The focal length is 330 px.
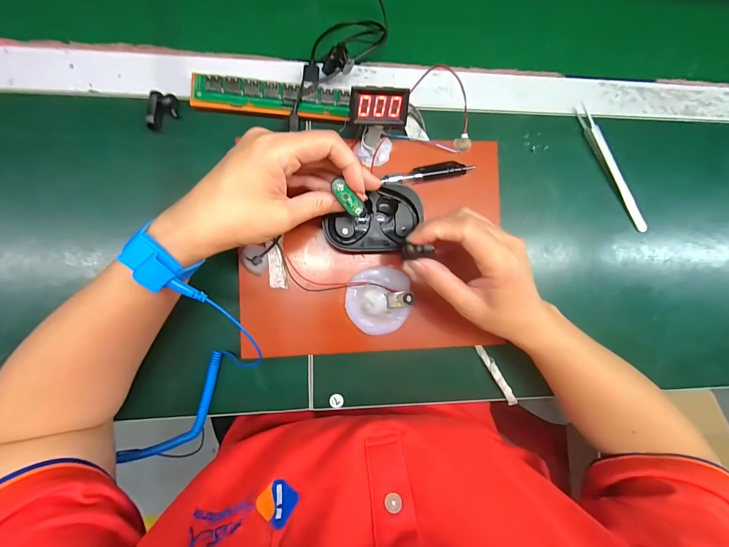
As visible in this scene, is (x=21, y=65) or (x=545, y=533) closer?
(x=545, y=533)

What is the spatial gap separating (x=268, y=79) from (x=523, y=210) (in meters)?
0.284

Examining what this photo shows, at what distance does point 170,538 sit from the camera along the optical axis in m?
0.199

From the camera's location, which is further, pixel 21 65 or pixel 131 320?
pixel 21 65

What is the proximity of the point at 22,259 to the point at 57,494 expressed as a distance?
212 mm

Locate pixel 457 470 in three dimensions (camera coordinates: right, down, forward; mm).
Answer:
(69, 146, 248)

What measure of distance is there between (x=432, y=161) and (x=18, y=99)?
375 mm

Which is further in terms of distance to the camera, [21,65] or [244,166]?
[21,65]

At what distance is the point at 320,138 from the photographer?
0.218 m

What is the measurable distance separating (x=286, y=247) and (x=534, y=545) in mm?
280

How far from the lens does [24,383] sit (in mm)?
221

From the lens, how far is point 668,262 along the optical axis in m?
0.358

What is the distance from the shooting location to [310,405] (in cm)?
32.1

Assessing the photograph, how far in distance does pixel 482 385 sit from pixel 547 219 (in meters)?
0.185

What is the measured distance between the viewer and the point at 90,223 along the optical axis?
0.308 meters

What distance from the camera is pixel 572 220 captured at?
0.351 m

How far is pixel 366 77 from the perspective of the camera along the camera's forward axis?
335 mm

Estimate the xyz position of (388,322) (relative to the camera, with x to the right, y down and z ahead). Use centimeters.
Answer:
(2.3, 4.6, 31.1)

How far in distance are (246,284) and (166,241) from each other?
0.309 ft

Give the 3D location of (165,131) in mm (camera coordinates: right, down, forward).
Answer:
(-186, -132, 310)

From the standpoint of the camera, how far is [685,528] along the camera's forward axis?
21.6cm

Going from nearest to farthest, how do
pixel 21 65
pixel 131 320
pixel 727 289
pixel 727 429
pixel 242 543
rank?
pixel 242 543 < pixel 131 320 < pixel 21 65 < pixel 727 289 < pixel 727 429

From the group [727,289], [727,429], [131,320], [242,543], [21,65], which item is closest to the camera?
[242,543]
